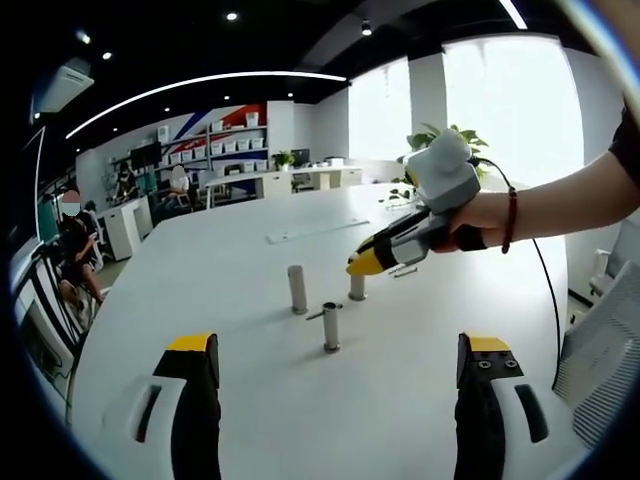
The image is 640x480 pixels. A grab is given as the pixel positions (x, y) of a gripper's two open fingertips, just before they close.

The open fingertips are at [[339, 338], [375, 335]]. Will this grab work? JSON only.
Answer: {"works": false, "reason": "finger_hits_object"}

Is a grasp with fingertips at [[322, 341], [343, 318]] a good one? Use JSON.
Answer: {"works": true}

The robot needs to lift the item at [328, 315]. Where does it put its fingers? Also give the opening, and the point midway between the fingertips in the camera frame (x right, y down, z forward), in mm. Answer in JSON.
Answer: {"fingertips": [[314, 328], [348, 327]], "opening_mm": 35, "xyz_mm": [-1, 86, 204]}

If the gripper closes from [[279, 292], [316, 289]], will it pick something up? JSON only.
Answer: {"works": true}

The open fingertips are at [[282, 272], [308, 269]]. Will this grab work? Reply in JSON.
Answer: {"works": false, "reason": "misses"}

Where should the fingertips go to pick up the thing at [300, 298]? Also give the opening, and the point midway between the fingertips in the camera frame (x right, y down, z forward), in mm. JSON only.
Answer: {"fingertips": [[282, 291], [312, 287]], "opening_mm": 39, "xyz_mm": [-45, 58, 265]}

